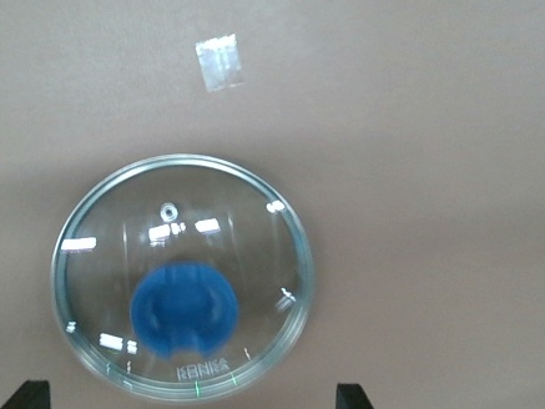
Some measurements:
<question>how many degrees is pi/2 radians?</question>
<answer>90 degrees</answer>
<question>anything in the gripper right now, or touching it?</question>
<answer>No, the two dark jaw tips at the bottom edge are apart with nothing between them.</answer>
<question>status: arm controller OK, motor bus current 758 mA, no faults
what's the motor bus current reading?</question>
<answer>The motor bus current is 758 mA.</answer>
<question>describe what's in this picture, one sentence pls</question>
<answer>A round clear glass lid with a blue knob lies on a plain brownish-grey surface, with a small shiny clear piece of plastic or tape above it and two dark gripper tips at the bottom edge.</answer>
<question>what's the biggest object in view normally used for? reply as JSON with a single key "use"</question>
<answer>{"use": "covering a pot or pan while cooking"}</answer>
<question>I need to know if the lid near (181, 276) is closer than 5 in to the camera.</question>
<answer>No.</answer>
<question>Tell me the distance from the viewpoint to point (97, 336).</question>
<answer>12.3 in or so.</answer>
